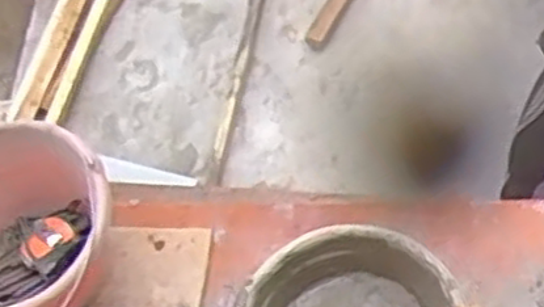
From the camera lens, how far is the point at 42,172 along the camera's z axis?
1159 millimetres

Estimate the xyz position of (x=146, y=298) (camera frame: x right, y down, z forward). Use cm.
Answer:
(-16.1, 18.6, 113.4)

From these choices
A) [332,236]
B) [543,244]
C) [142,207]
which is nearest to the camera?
[332,236]

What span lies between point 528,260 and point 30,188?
0.657 meters

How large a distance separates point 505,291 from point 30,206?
632mm

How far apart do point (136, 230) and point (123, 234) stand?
0.018m

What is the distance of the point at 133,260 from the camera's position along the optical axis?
1.165 m

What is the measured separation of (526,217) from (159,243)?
19.46 inches

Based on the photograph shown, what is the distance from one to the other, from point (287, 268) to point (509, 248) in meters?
0.319

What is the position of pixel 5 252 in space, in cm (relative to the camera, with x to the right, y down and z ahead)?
(-35.3, 13.2, 119.6)

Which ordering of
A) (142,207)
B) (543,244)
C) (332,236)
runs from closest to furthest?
(332,236) < (543,244) < (142,207)

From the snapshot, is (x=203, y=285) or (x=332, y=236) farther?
(x=203, y=285)

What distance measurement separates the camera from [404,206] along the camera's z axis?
3.937ft

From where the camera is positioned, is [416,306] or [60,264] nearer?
[416,306]

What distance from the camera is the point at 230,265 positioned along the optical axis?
1148mm

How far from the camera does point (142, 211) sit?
120.8cm

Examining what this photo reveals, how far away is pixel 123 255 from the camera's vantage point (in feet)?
3.831

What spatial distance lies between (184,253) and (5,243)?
0.783ft

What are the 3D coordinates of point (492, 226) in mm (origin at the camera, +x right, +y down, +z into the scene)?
(293, 97, 1128)

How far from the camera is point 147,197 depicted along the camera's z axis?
1.237 meters

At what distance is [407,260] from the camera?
0.967 meters

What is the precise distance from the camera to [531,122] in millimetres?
2563

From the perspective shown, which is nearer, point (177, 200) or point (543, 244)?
point (543, 244)
